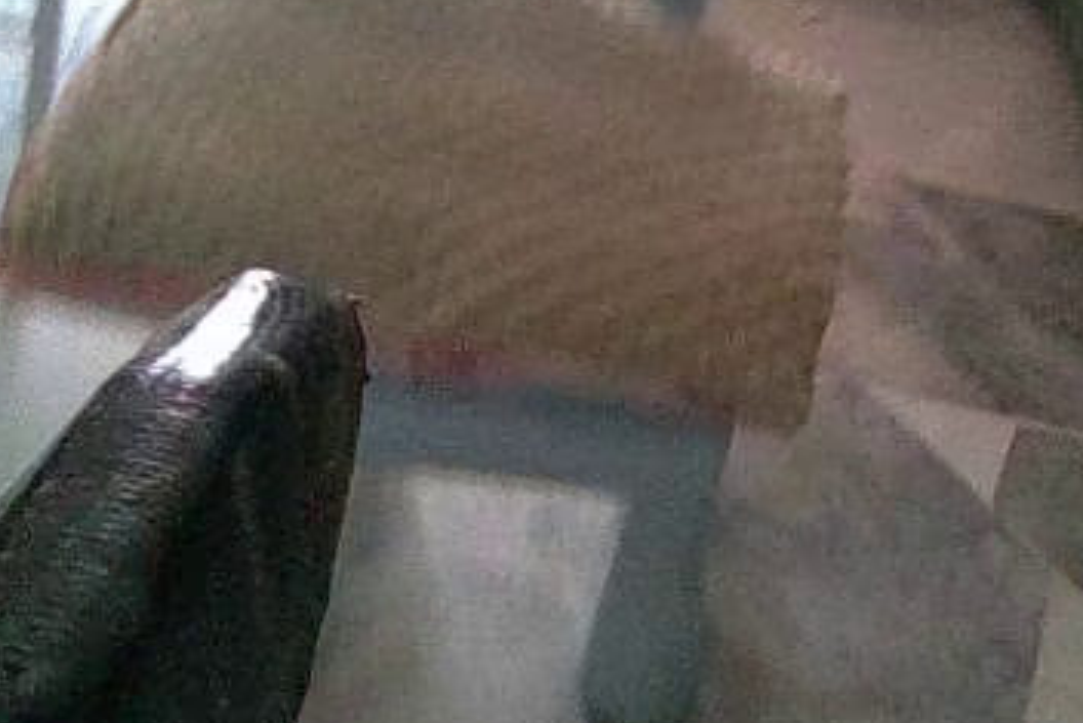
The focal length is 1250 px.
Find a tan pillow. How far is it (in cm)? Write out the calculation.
Location: (438, 167)
Edges: (72, 78), (836, 259)
Size in pixels = √((836 − 72)² + (259 − 78)²) = 785 px
Real size ≈ 41.2 cm
Distance = focal length × real size ÷ size in pixels = 1250 × 41.2 ÷ 785 = 65.6 cm
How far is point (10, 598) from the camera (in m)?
0.06
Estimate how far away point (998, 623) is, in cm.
95.4
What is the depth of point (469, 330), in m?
0.60
